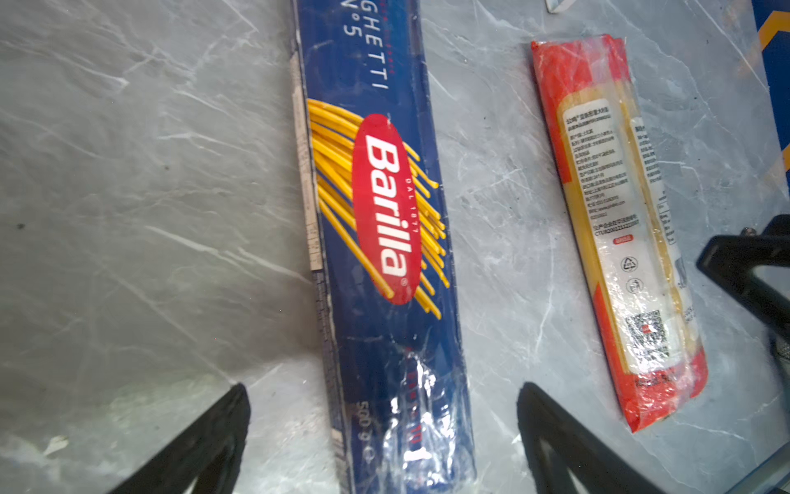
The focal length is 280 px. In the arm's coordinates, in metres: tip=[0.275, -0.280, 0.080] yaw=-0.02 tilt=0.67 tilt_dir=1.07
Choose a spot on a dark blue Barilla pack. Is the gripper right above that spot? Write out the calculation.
Dark blue Barilla pack: pixel (375, 205)
Spot straight below the gripper: (360, 376)
Offset right in the picture ≈ 0.006 m
Offset up in the picture ≈ 0.070 m
Picture right, in the arm's axes = (cos(yaw), sin(yaw)) = (cos(-0.02), sin(-0.02)) = (1.000, -0.020)
Picture up, in the arm's axes = (-sin(yaw), cos(yaw)) = (0.020, 1.000)
Move = offset right × picture right + offset up × picture up = 0.006 × (1.000, -0.020) + 0.070 × (0.020, 1.000) = (0.007, 0.070) m
Goal = tip + move = (0.275, -0.280) + (0.007, 0.070) = (0.282, -0.210) m
Distance to move = √(0.007² + 0.070²) = 0.070 m
Lined up (within 0.02 m)? 0.070 ≥ 0.02, so no
